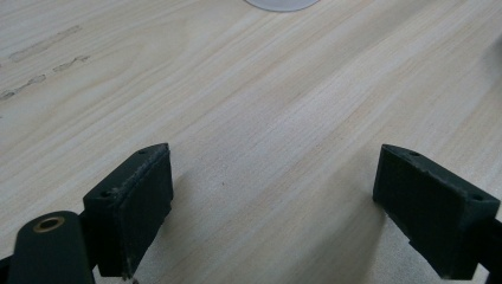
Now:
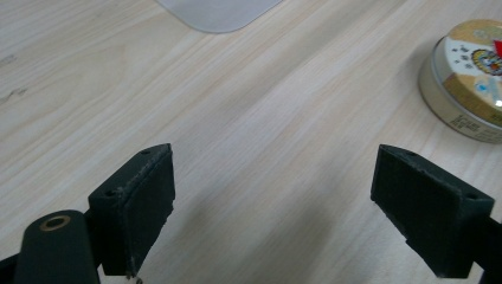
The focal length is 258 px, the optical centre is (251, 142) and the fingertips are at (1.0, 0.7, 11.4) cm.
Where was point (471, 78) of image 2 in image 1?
out of view
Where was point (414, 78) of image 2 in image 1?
out of view
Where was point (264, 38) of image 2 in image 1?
[330, 18]
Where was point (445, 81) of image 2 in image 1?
out of view
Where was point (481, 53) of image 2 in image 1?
out of view
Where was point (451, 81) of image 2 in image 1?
out of view
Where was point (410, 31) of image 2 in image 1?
[494, 14]
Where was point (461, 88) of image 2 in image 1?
out of view
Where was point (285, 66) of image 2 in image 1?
[354, 47]
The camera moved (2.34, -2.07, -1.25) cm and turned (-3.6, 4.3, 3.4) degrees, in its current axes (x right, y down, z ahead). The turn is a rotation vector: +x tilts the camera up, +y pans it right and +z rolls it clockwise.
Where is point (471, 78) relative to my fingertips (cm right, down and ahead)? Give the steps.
In image 1: out of view, so can't triangulate
Depth: about 12.8 cm
Right of the camera: about 11.1 cm
Down from the camera: about -3.2 cm
From the fingertips = (right, down, depth) - fingertips = (11.1, -3.2, 12.8) - (1.0, 0.7, 11.4) = (10.1, -3.9, 1.4) cm
Would the fingertips close on that exact spot? no
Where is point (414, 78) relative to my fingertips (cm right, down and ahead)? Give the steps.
In image 1: out of view, so can't triangulate
Depth: about 15.9 cm
Right of the camera: about 10.2 cm
Down from the camera: about -4.0 cm
From the fingertips = (right, down, depth) - fingertips = (10.2, -4.0, 15.9) - (1.0, 0.7, 11.4) = (9.2, -4.7, 4.5) cm
Would the fingertips close on that exact spot? no
